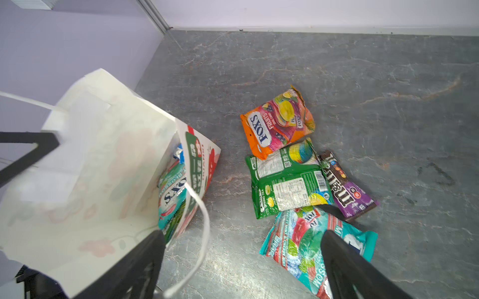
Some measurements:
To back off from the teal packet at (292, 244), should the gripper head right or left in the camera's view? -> Left
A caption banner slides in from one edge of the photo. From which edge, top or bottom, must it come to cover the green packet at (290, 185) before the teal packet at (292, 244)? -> Top
